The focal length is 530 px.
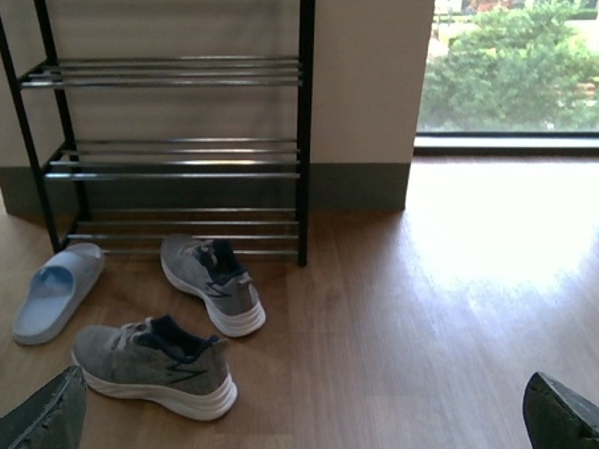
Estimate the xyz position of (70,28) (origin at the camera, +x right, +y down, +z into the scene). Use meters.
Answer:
(-0.443, -0.379, 1.020)

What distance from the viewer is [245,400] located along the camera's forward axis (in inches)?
29.74

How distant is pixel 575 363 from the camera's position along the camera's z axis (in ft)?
2.79

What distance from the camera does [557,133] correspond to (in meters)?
1.73

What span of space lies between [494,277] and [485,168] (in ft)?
1.86

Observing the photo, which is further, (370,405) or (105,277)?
(105,277)

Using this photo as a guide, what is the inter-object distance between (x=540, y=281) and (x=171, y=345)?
0.73m

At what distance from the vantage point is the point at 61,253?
94.8cm

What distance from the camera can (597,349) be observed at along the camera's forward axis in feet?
2.89

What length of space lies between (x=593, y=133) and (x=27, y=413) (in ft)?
6.31

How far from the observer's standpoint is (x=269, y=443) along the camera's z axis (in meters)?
0.69

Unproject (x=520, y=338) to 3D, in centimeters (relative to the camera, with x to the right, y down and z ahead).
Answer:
(37.0, 19.3, 89.9)

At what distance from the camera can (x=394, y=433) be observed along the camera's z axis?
716 mm

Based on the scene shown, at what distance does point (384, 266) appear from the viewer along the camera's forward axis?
108.4cm

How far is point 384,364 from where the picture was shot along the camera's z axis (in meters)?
0.83

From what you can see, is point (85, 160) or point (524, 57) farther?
point (524, 57)

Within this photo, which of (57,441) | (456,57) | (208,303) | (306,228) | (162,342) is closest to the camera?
(57,441)

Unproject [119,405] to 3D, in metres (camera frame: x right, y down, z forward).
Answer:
(-0.264, 0.267, 0.740)

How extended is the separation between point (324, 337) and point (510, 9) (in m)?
1.21

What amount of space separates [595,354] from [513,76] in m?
1.05

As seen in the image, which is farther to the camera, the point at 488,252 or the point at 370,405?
the point at 488,252

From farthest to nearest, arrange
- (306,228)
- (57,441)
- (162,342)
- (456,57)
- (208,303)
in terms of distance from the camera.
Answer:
(456,57), (306,228), (208,303), (162,342), (57,441)

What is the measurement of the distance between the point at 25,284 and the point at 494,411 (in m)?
0.85
